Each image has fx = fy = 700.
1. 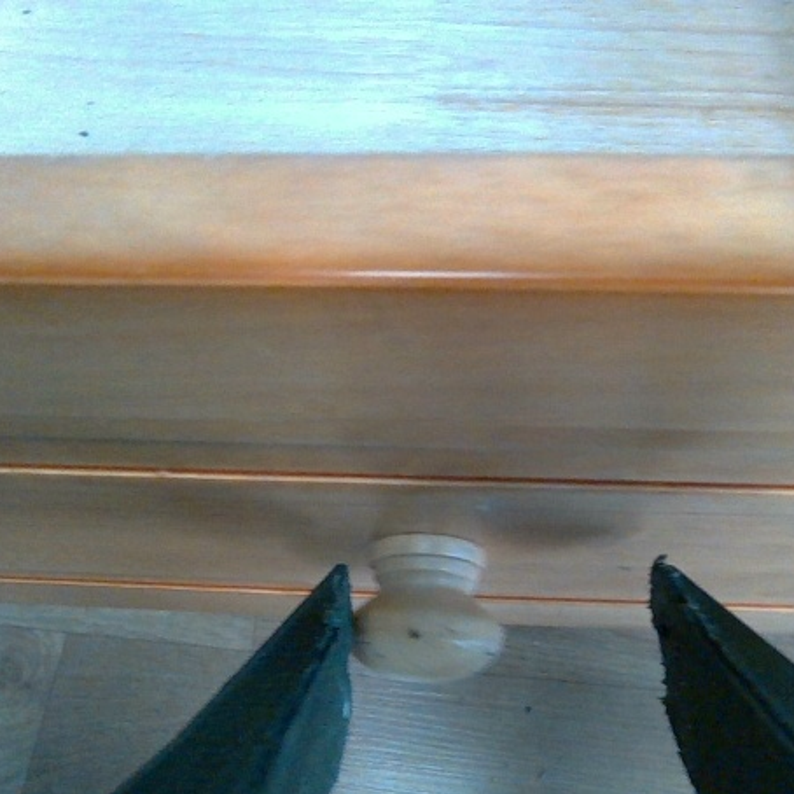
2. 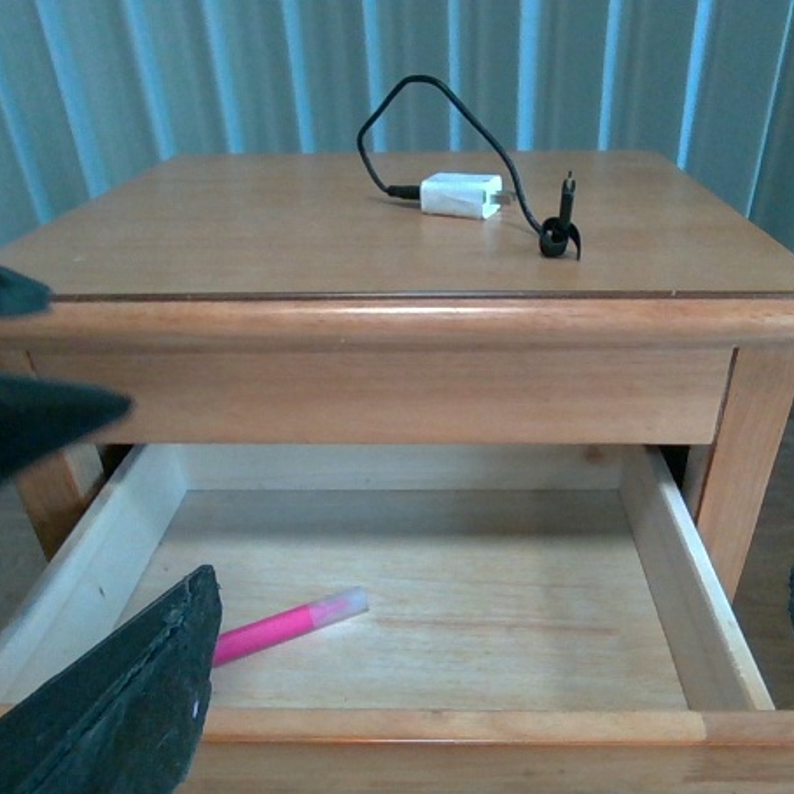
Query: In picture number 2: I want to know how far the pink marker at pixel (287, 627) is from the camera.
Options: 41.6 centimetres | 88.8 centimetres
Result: 41.6 centimetres
